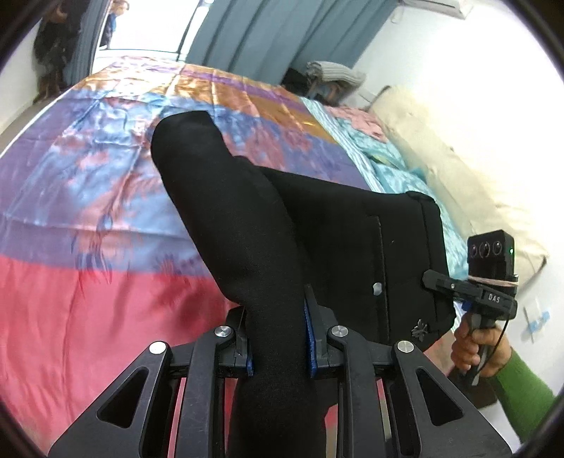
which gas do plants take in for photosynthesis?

Carbon dioxide

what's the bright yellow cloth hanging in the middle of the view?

The hanging cloth is black, not yellow.

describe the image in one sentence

A fisheye view of a gripper holding up a dark cloth item over a bed with a colorful cover, with a person's hand on another black gripper at the right.

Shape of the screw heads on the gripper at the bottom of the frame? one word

Round

So how far away from us is the point at (458, 183) in this picture? Give it in inches. Answer in a sentence.

It's about 33.9 inches away.

Which of these is closer to the viewer: the spot at pixel (334, 128) or the spot at pixel (260, 411)? Tell me briefly.

Closer: the spot at pixel (260, 411)

What's the depth of the spot at pixel (361, 159) in this frame? Give it in inches. Answer in a sentence.

Its depth is about 39.3 inches.

How much depth separates the spot at pixel (209, 73) from the spot at pixel (290, 70)? Give it in inches. Tell me briefly.

About 31.8 inches further away.

